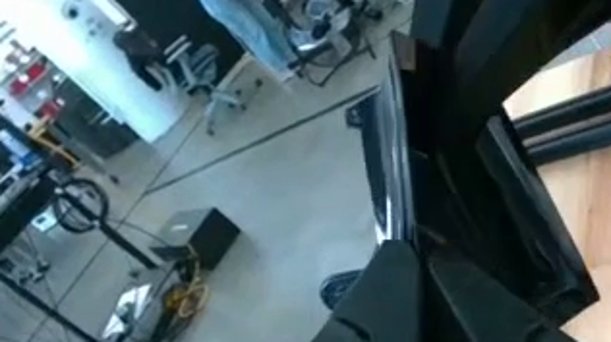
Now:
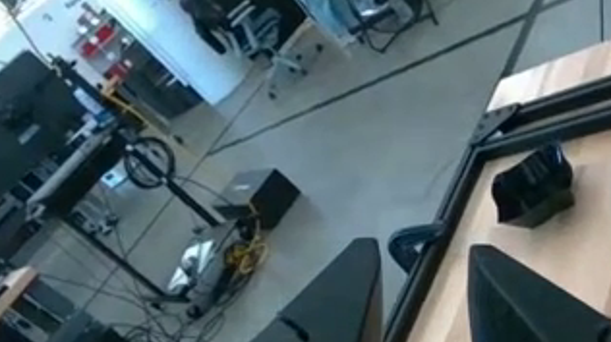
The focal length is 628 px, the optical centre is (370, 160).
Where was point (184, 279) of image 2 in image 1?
[120, 326]
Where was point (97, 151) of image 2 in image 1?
[24, 195]
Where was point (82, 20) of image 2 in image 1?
[10, 58]
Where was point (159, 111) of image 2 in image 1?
[94, 150]
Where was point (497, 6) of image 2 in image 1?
hidden
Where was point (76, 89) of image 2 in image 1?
[0, 131]
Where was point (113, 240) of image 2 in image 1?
[42, 288]
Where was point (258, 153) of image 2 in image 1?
[196, 192]
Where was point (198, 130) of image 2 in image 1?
[134, 169]
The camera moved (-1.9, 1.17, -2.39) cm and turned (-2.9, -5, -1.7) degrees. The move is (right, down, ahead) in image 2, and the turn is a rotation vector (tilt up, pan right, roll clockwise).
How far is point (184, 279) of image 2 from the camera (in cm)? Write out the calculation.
In image 1: (120, 326)
Lens distortion: small
With the camera's turn undone = (120, 326) rotated by (2.9, 5, 1.7) degrees = (180, 282)
Parallax in x = 180 - 184 = -4 px, too small to triangulate
Depth by eye ≈ 331.4 cm
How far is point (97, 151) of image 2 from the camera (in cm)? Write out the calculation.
In image 1: (24, 195)
Lens distortion: small
With the camera's turn undone = (24, 195) rotated by (2.9, 5, 1.7) degrees = (92, 153)
Parallax in x = 92 - 97 = -5 px, too small to triangulate
Depth by eye ≈ 304.8 cm
